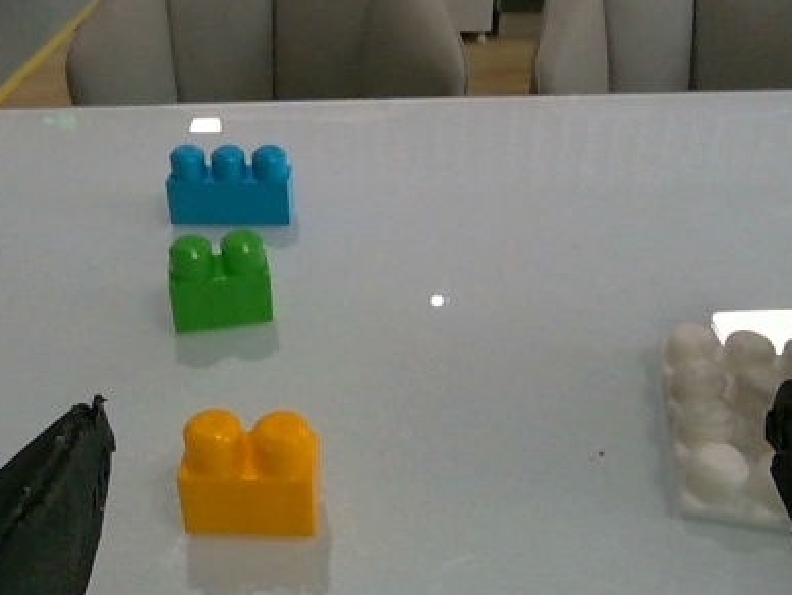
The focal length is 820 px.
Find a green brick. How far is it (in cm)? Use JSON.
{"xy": [222, 282], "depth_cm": 51.2}
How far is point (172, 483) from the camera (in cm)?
41.8
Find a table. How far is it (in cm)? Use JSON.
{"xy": [507, 247], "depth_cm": 61.8}
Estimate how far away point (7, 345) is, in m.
0.526
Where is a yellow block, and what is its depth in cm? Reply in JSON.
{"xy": [249, 473], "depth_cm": 36.9}
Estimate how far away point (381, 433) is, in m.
0.447
